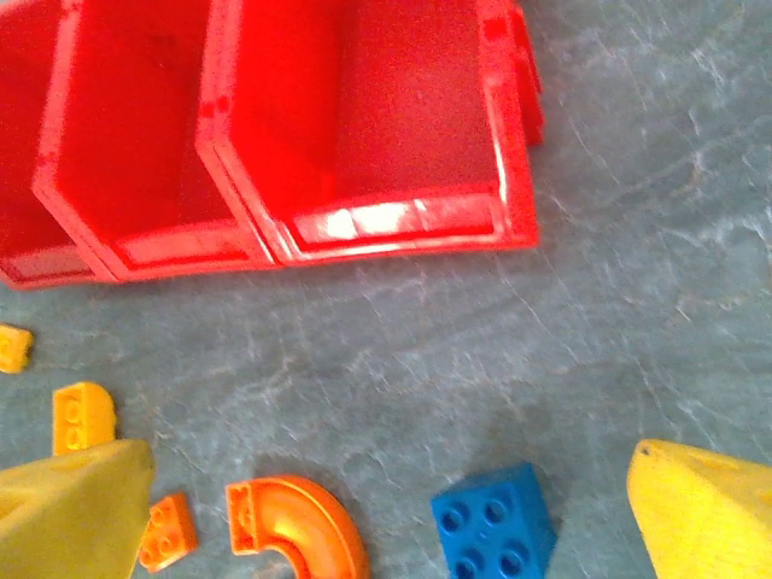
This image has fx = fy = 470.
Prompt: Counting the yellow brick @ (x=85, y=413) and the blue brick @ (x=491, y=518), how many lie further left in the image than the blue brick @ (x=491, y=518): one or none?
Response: one

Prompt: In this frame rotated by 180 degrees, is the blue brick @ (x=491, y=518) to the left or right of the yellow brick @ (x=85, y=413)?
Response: left

